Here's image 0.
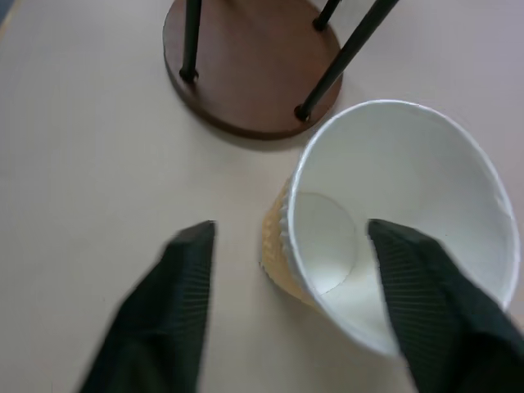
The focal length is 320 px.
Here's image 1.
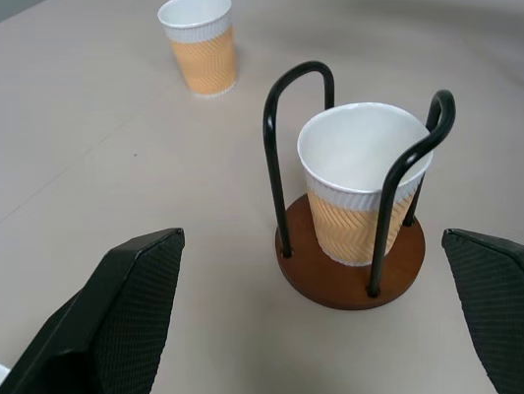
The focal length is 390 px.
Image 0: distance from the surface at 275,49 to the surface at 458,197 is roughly 4.9 inches
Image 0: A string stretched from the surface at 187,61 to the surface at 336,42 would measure 3.8 inches.
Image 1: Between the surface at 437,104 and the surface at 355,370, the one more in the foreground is the surface at 437,104.
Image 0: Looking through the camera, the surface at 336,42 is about 7.8 inches away.
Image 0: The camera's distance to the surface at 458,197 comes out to 5.1 inches.
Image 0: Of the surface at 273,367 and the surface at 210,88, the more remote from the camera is the surface at 210,88.
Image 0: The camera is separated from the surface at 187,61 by 6.2 inches.
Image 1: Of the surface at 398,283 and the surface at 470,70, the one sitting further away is the surface at 470,70.
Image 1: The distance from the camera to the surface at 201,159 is 14.1 inches.
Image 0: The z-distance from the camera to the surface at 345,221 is 6.9 inches.
